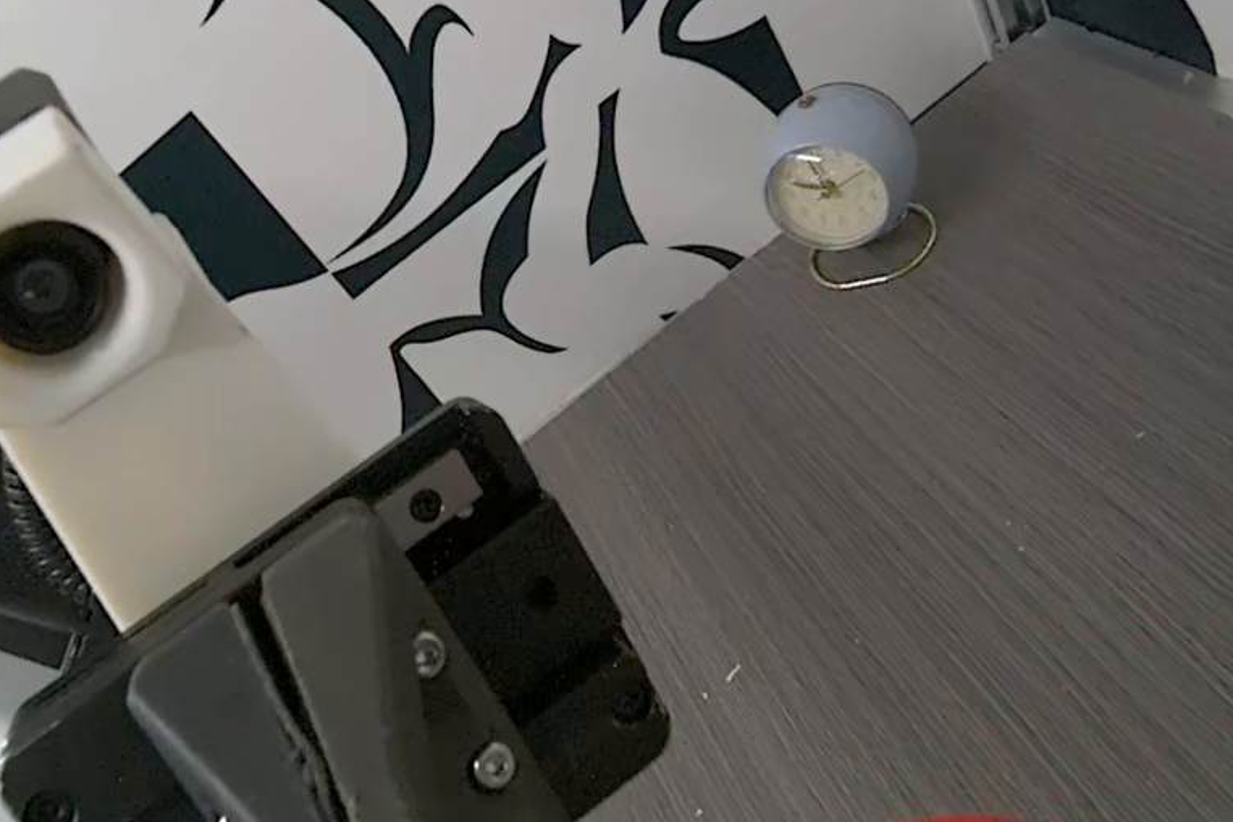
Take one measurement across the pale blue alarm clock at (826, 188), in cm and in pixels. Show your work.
Physical size ≈ 8.5 cm
Edge pixels: (765, 200), (917, 171)
Size in the image = √((917 − 765)² + (200 − 171)²) = 155 px
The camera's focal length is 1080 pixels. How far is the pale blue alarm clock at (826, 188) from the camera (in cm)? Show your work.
Distance from the camera = focal length × physical size ÷ size in the image = 1080 × 8.5 ÷ 155 = 59.2 cm
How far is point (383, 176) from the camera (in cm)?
70.7
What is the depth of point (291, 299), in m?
0.732
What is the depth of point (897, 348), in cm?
61.0
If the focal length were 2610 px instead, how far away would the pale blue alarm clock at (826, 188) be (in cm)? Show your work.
Distance from the camera = focal length × physical size ÷ size in the image = 2610 × 8.5 ÷ 155 = 143.1 cm
